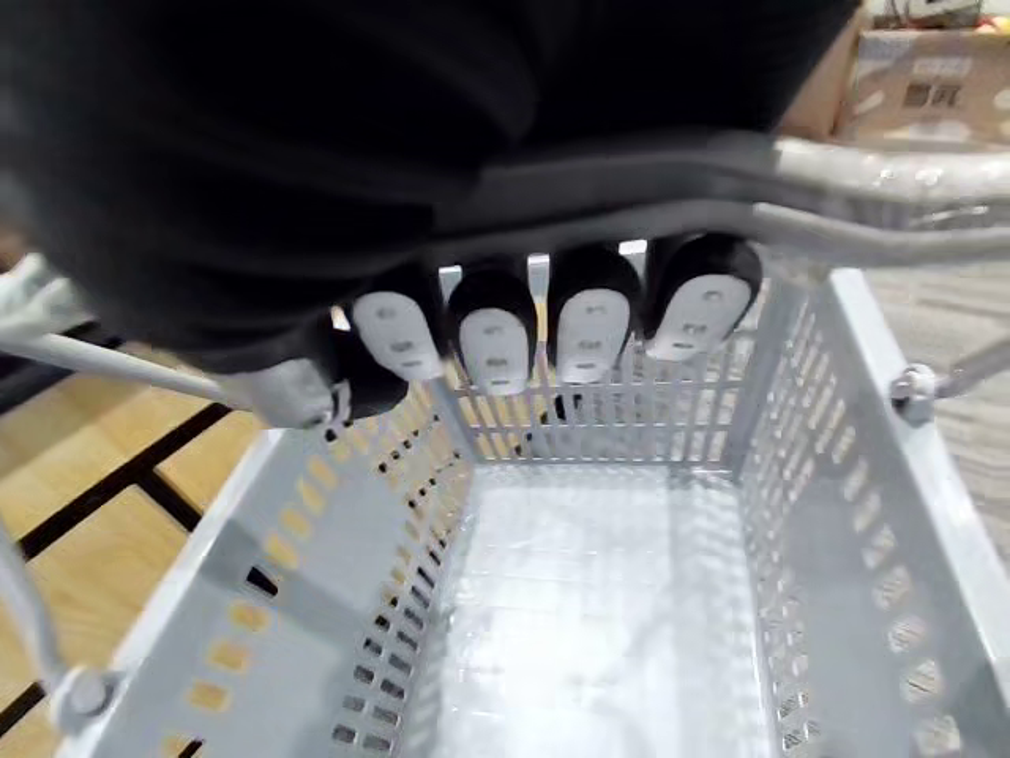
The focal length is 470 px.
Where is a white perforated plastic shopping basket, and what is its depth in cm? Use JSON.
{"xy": [714, 556], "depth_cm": 32.9}
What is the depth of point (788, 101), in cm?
6.2
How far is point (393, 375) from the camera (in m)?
0.10
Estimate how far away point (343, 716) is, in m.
0.24
